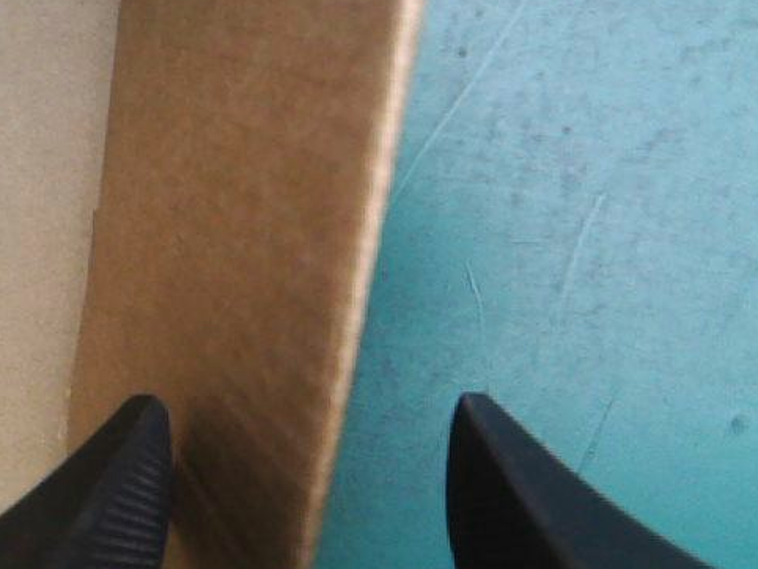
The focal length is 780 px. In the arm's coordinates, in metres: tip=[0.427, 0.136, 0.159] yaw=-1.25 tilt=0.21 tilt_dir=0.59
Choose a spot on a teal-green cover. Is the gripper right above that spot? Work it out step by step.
Teal-green cover: at (588, 263)
Where the gripper would land: (304, 450)
Offset right in the image ≈ 0.066 m
Offset up in the image ≈ 0.018 m
Image right, in the arm's axes = (cos(yaw), sin(yaw)) = (cos(-1.25), sin(-1.25)) = (0.315, -0.949)
Image up, in the arm's axes = (-sin(yaw), cos(yaw)) = (0.949, 0.315)
Move = offset right × image right + offset up × image up = 0.066 × (0.315, -0.949) + 0.018 × (0.949, 0.315) = (0.038, -0.057) m
Goal = tip + move = (0.427, 0.136) + (0.038, -0.057) = (0.465, 0.079) m
Length of the move = √(0.038² + (-0.057)²) = 0.069 m
Lined up (within 0.02 m)? 0.069 ≥ 0.02, so no
